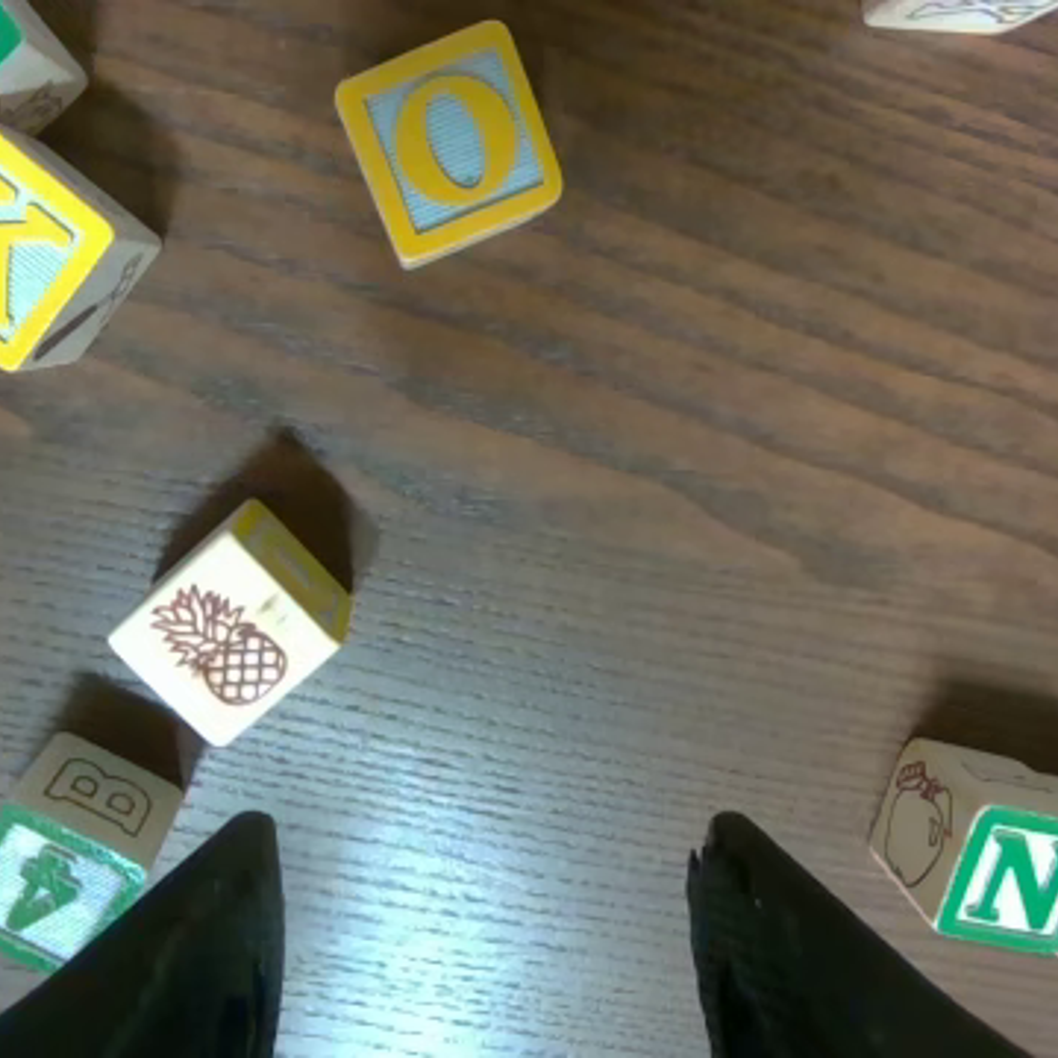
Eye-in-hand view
The real width of the pineapple block at column 233, row 630 is roughly 3.8 cm.
The range from the camera to the pineapple block at column 233, row 630 is 16.7 cm.
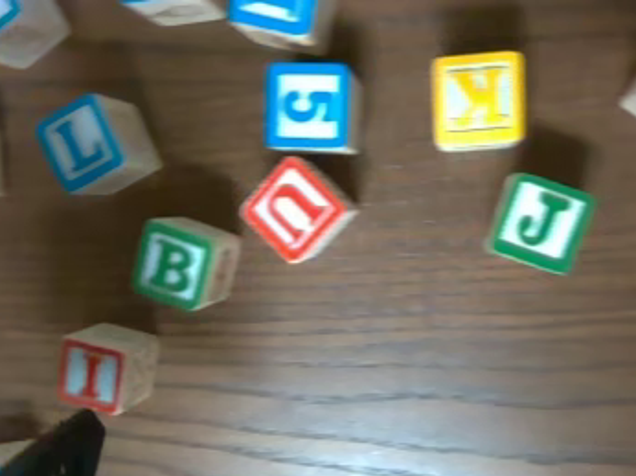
The real width of the green cube at column 546, row 210 is roughly 3.2 cm.
The range from the camera to the green cube at column 546, row 210 is 21.4 cm.
